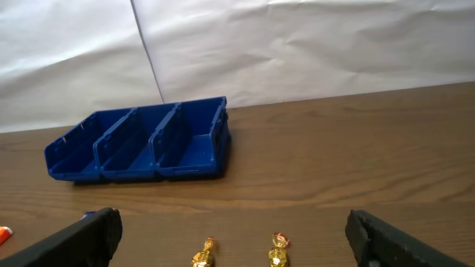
The gold candy near x=205, y=253 is the target. How far do I shift sideways and vertically to align (millimetres)? Answer in a sentence.
Answer: Move the gripper 36mm left and 165mm down.
How far forward is the gold candy near x=205, y=253, measured from the fingertips along where the gripper points (millimetres)? Answer in a sentence.
Answer: That'd be 98mm.
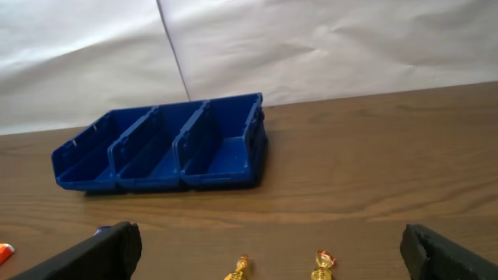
The gold candy near x=322, y=274 is the target. How far do I shift sideways and vertically to align (millimetres)? Answer in a sentence.
Answer: Move the gripper 41mm right and 154mm down.
How far forward is the gold candy near x=322, y=274, measured from the fingertips along where the gripper points (millimetres)? Answer in a sentence.
Answer: That'd be 92mm.
